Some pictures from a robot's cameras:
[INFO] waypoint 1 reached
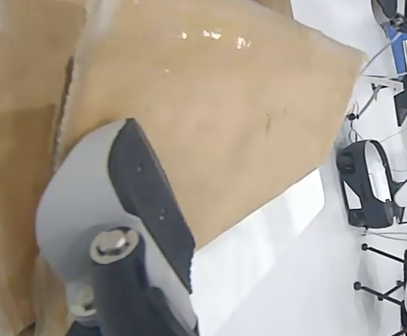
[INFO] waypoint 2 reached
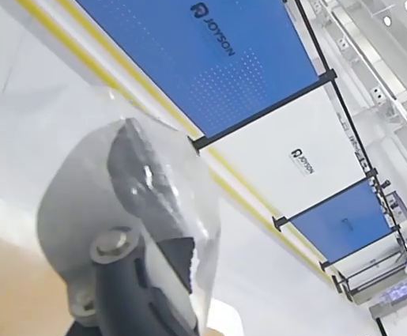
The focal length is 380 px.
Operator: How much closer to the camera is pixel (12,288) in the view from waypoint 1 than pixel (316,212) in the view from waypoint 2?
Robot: 3703 millimetres
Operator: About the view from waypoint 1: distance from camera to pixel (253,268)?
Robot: approx. 563 millimetres
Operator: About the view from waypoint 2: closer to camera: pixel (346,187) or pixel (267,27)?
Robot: pixel (267,27)
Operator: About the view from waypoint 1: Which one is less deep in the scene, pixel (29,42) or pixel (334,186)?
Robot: pixel (29,42)
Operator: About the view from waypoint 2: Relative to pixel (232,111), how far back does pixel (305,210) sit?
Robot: approx. 1084 millimetres
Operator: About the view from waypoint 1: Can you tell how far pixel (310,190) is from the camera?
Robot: approx. 762 millimetres
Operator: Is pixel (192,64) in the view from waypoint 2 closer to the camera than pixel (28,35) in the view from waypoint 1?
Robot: no
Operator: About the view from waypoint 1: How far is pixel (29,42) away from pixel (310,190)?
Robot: approx. 678 millimetres
